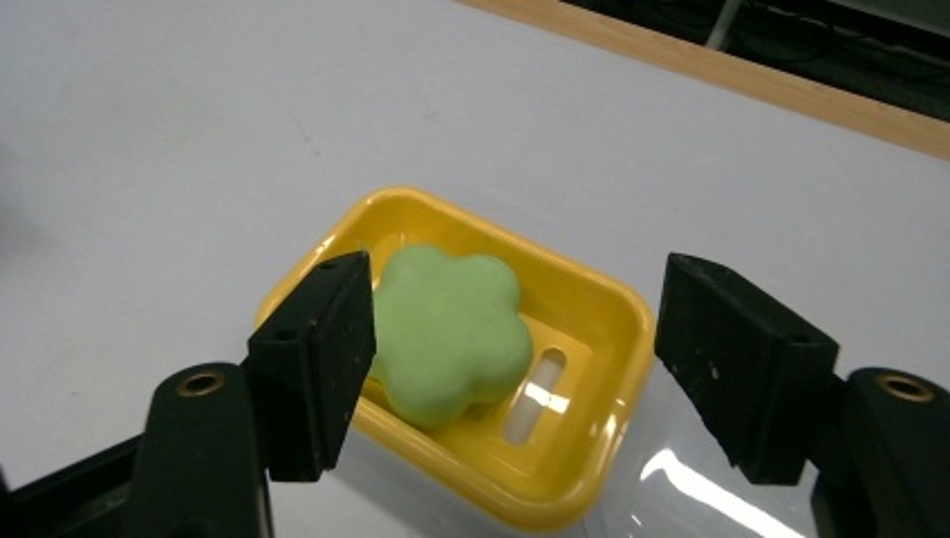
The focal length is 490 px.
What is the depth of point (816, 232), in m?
0.248
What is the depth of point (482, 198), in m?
0.255
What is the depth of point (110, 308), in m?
0.213
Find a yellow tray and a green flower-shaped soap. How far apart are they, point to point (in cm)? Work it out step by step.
Yellow tray: at (532, 480), depth ≈ 16.9 cm
Green flower-shaped soap: at (453, 339), depth ≈ 15.7 cm
Offset in the image plane ≈ 5.8 cm
Depth offset = 16.9 − 15.7 = 1.2 cm
Total distance = √(offset in the image plane² + depth offset²) = √(5.8² + 1.2²) = 5.9 cm
